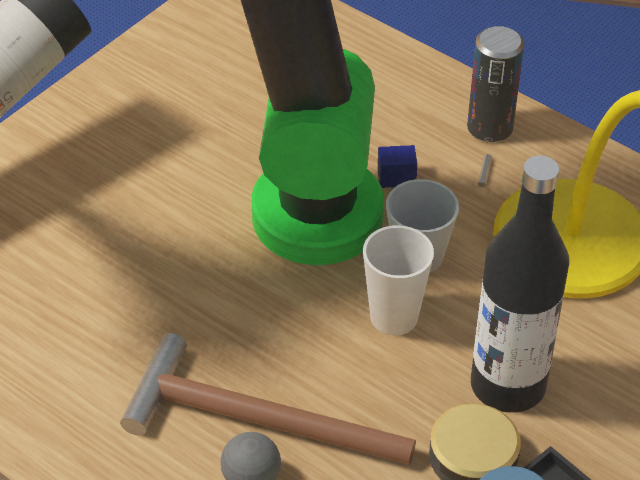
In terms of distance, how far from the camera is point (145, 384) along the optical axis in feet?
5.078

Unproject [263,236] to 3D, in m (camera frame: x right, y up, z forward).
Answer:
(-0.060, 0.004, 1.694)

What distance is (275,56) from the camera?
1518 mm

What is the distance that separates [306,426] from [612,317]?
35.2 cm

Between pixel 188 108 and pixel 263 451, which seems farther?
pixel 188 108

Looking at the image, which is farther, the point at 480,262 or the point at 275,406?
the point at 480,262

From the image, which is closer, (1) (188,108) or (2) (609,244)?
(2) (609,244)

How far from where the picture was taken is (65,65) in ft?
9.870

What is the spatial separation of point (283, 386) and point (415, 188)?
10.17 inches

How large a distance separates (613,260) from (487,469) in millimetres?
316

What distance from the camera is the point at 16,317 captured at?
1.638 m

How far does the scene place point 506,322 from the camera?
57.65 inches

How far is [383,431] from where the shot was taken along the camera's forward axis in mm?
1516

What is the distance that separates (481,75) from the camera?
1748 mm

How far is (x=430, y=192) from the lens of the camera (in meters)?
1.672

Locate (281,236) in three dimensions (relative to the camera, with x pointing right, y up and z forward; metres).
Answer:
(-0.040, 0.004, 1.672)

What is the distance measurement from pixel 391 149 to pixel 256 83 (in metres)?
0.216

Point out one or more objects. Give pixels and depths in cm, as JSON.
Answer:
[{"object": "can", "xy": [495, 83], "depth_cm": 174.6}, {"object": "bottle", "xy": [521, 298], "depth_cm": 143.4}]
